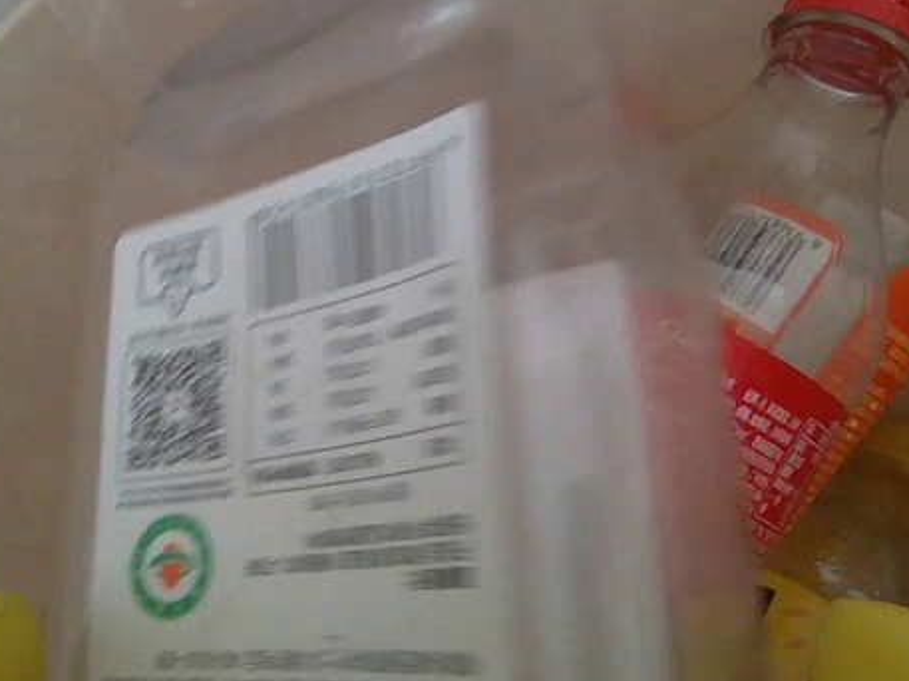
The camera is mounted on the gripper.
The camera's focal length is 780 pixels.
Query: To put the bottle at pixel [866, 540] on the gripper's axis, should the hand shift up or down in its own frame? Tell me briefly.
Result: It's down in the gripper's frame.
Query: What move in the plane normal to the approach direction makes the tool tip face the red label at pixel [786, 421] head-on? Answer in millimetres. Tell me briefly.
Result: 59 mm right and 5 mm up, roughly.
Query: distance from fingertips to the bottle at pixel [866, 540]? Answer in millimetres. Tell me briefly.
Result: roughly 177 mm
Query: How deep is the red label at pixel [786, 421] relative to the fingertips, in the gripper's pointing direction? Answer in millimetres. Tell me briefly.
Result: Around 40 mm forward.
